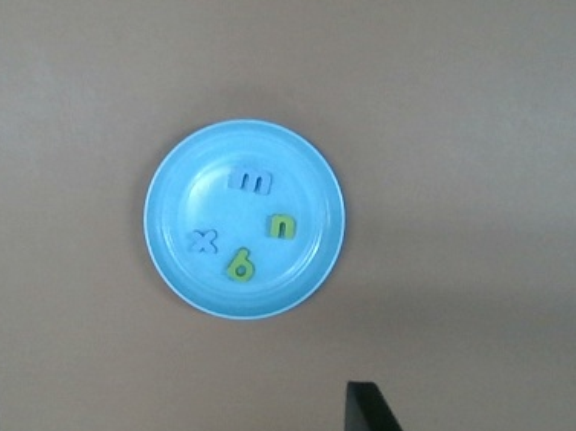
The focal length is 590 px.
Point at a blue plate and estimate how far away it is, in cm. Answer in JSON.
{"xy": [245, 211], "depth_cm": 61.0}
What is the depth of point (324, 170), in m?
0.591
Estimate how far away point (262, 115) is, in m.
0.612
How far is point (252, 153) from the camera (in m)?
0.606
